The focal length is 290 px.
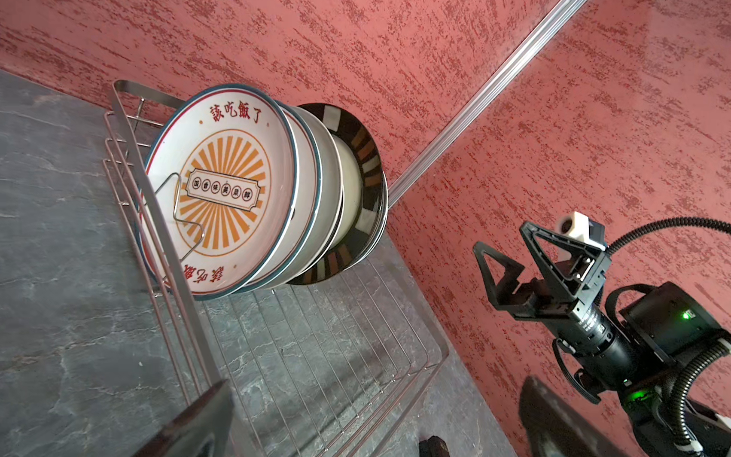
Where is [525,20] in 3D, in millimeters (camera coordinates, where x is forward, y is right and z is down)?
(677, 382, -464)

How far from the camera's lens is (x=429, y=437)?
1.437ft

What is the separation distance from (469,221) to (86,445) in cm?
76.5

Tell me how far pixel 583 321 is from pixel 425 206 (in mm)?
613

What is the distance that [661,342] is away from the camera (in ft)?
0.892

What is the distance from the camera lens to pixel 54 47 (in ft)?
1.229

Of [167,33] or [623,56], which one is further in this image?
[623,56]

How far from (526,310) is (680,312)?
13.4 centimetres

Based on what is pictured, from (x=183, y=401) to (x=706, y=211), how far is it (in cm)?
84.8

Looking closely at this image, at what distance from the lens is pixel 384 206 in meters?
0.374

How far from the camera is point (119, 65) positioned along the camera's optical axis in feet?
1.357

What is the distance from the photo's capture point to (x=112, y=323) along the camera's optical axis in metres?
0.263

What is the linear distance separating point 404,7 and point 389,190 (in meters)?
0.485

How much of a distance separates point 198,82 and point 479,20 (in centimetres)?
56.8

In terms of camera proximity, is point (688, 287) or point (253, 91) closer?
point (253, 91)

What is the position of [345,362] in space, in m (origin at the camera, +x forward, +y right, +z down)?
(0.420, -0.028, 0.181)

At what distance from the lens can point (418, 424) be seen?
44.0 cm

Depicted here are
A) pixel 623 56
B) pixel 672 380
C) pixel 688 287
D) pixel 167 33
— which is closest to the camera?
pixel 672 380

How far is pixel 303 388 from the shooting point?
1.140ft

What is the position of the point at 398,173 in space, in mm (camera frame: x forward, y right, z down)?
(896, 105, -159)

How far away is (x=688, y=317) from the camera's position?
0.264 m

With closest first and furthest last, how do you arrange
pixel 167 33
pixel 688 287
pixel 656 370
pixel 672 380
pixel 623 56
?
pixel 672 380 → pixel 656 370 → pixel 167 33 → pixel 688 287 → pixel 623 56

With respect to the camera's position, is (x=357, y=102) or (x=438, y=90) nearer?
(x=357, y=102)
